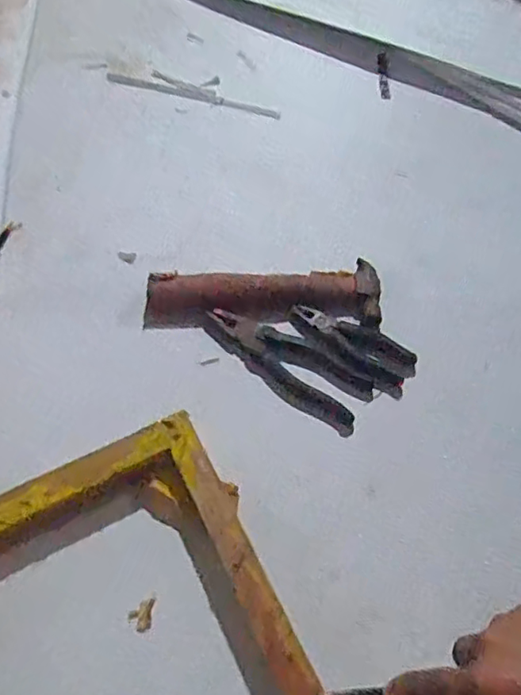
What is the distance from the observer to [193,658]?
570mm

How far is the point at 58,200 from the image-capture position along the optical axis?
76.2 cm

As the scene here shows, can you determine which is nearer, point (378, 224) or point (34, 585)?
point (34, 585)

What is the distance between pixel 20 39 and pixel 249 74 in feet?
1.141

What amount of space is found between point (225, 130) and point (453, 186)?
0.357m

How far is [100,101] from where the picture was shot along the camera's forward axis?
2.732ft

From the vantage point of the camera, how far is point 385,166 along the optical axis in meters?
0.904

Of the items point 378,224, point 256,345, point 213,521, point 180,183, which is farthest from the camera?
point 378,224

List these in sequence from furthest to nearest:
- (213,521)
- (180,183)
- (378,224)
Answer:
1. (378,224)
2. (180,183)
3. (213,521)

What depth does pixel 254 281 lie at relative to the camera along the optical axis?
0.655 metres

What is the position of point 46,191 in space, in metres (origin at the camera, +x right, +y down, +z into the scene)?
(-0.276, -0.202, 0.766)

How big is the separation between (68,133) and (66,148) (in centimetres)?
2.7

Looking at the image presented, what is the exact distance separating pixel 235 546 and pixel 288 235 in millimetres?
484

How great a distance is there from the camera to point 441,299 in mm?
916

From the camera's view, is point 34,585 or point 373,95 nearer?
point 34,585

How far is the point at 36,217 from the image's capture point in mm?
744

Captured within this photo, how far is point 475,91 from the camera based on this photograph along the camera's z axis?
82.5cm

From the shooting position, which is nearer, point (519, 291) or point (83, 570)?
point (83, 570)

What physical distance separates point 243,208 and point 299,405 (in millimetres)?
329

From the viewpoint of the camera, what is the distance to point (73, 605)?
1.821 ft

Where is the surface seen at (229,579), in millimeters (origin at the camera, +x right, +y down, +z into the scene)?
(-25, 189, 500)

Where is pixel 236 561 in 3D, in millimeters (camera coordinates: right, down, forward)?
(-19, 176, 504)

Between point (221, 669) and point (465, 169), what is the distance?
715 millimetres
